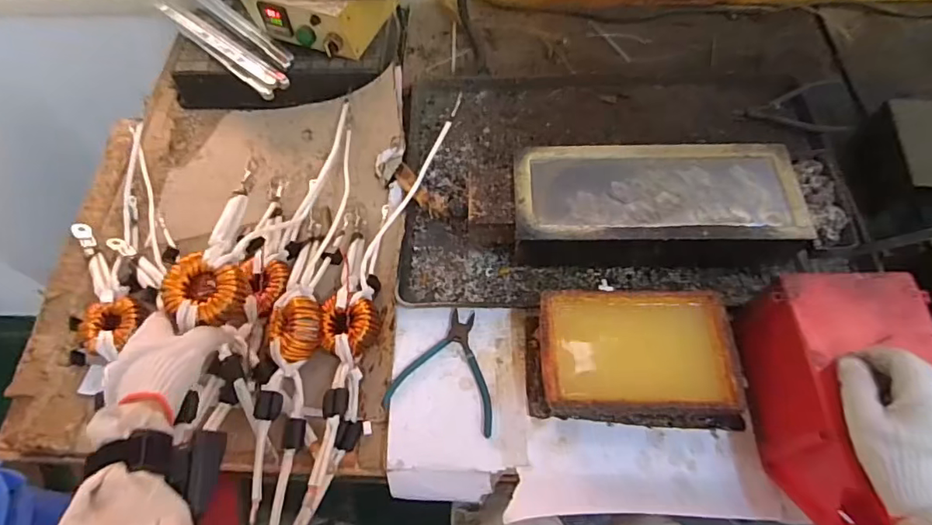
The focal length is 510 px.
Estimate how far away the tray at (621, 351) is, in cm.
56.7
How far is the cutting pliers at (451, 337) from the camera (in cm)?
59.8
